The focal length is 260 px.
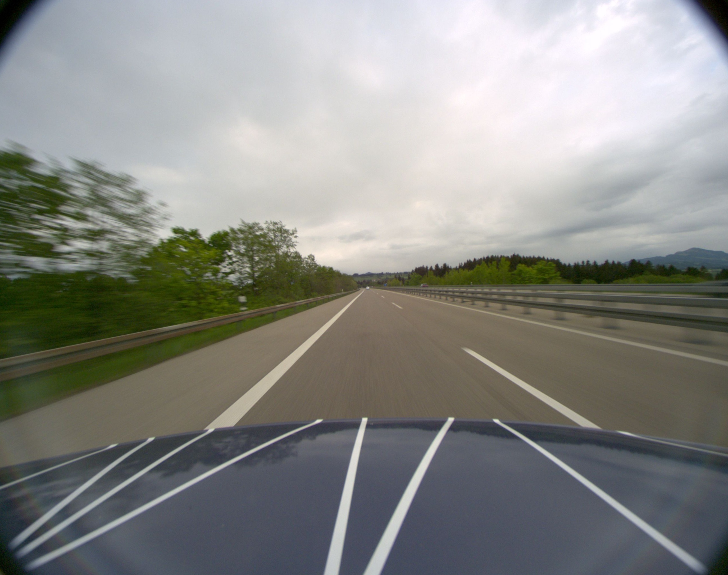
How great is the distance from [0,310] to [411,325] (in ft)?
50.3

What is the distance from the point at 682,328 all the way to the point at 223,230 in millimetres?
29959

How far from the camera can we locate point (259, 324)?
41.9ft

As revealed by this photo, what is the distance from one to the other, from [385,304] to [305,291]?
31265 mm

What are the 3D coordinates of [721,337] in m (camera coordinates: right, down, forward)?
(6.95, 0.91, 4.99)

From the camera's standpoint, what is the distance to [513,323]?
32.9 ft

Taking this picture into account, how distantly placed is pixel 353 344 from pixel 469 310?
31.6 feet

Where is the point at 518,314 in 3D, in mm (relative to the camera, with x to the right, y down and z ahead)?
(7384, 1151, 12302)

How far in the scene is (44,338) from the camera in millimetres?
10473

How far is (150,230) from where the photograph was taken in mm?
11851

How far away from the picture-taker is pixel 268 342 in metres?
8.22

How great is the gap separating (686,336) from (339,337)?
9.29 m

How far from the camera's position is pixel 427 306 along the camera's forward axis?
1833cm

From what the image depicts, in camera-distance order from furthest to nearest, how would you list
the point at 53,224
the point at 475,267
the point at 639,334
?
1. the point at 475,267
2. the point at 53,224
3. the point at 639,334

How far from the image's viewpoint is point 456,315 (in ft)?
41.8

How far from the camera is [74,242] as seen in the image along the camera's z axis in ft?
32.0

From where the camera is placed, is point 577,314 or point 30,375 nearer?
point 30,375

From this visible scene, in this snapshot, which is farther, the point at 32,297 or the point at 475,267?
the point at 475,267

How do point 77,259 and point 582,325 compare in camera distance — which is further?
point 77,259

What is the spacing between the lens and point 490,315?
12.6 metres

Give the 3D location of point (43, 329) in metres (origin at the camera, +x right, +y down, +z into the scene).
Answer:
(-12.50, 1.51, 9.92)

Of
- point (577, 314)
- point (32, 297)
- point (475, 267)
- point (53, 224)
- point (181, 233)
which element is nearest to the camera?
point (577, 314)

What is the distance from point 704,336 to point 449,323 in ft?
20.8
